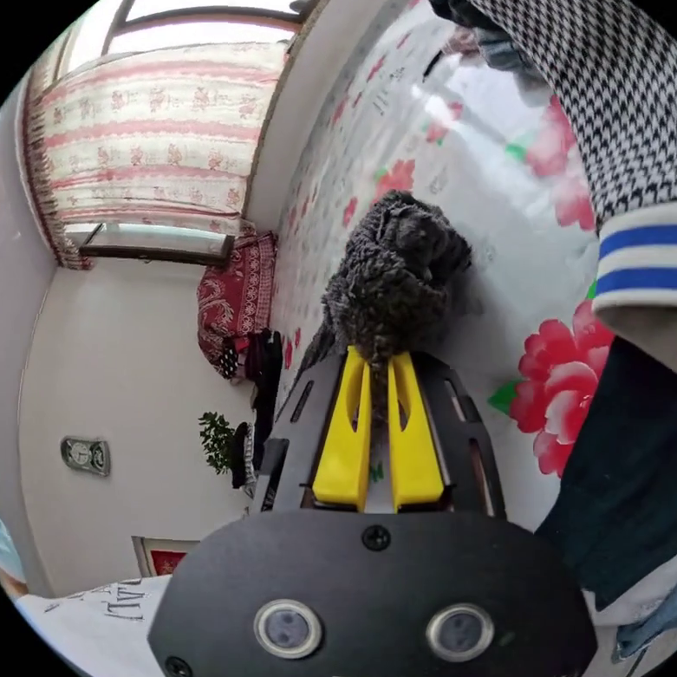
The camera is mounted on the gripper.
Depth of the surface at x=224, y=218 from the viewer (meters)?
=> In this image, the depth of the surface at x=224, y=218 is roughly 2.33 metres.
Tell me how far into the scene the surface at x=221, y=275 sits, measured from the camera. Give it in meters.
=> In camera coordinates, the surface at x=221, y=275 has a depth of 2.33 metres.
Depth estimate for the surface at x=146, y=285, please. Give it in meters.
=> The camera is separated from the surface at x=146, y=285 by 2.48 metres.
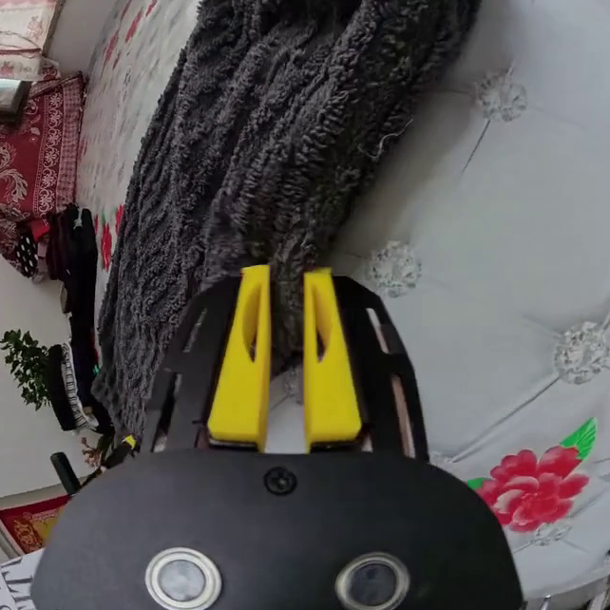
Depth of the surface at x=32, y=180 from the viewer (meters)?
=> In this image, the depth of the surface at x=32, y=180 is roughly 1.00 metres.
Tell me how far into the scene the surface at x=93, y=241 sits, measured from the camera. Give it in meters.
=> In camera coordinates, the surface at x=93, y=241 has a depth of 0.82 metres.
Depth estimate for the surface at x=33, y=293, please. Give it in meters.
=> The camera is separated from the surface at x=33, y=293 by 1.45 metres.
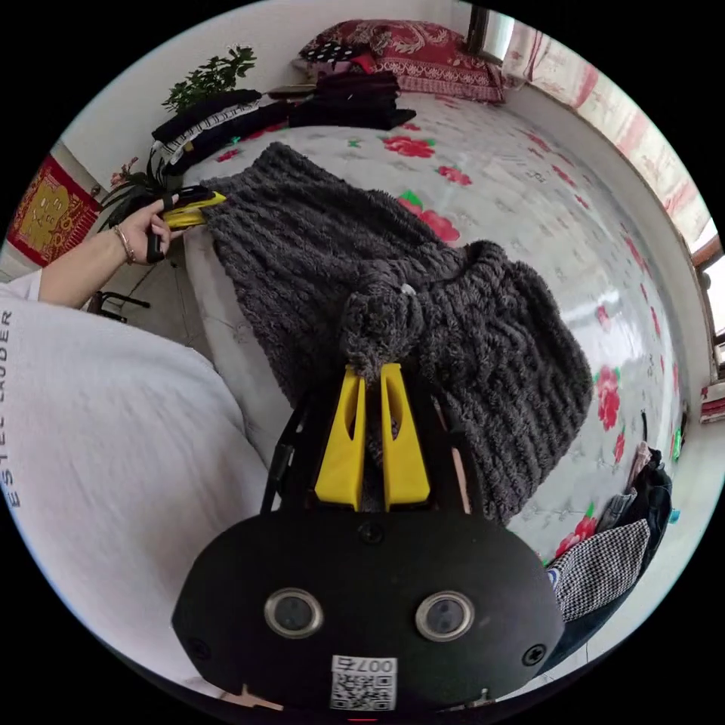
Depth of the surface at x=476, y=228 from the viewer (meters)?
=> In this image, the depth of the surface at x=476, y=228 is roughly 0.27 metres.
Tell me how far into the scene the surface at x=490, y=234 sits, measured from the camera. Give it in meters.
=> In camera coordinates, the surface at x=490, y=234 has a depth of 0.26 metres.
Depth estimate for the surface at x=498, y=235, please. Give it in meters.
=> The camera is separated from the surface at x=498, y=235 by 0.26 metres.
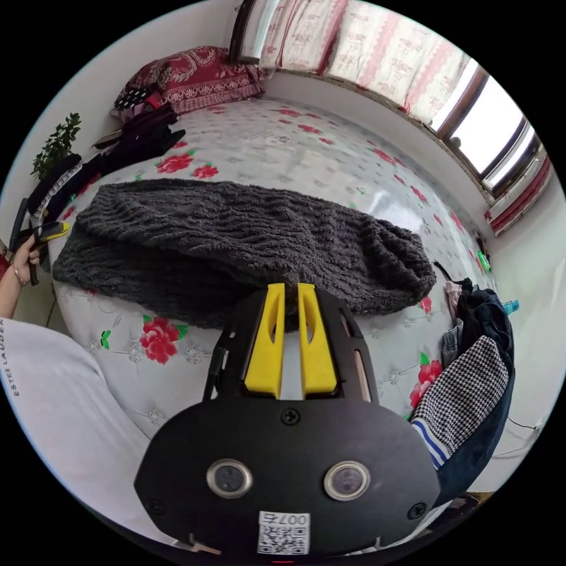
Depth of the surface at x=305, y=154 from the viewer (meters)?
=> In this image, the depth of the surface at x=305, y=154 is roughly 0.66 metres.
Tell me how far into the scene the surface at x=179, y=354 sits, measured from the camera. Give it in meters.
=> In camera coordinates, the surface at x=179, y=354 has a depth of 0.30 metres.
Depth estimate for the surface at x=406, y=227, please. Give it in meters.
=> The camera is separated from the surface at x=406, y=227 by 0.61 metres.
